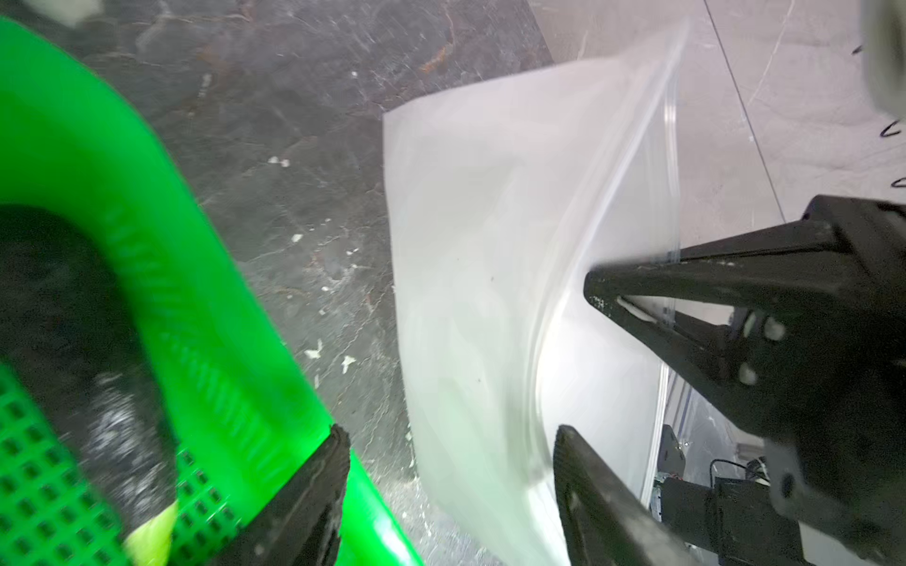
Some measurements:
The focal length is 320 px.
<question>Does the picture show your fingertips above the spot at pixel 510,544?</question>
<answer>Yes.</answer>
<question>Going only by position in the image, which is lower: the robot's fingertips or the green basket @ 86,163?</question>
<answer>The robot's fingertips are lower in the image.</answer>
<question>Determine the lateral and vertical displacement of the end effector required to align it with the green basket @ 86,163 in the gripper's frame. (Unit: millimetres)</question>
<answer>To line the gripper up with the green basket @ 86,163 in its own frame, it should move 127mm to the left and 69mm up.</answer>
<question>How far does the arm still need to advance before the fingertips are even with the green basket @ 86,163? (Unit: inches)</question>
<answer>Still 2.0in.</answer>
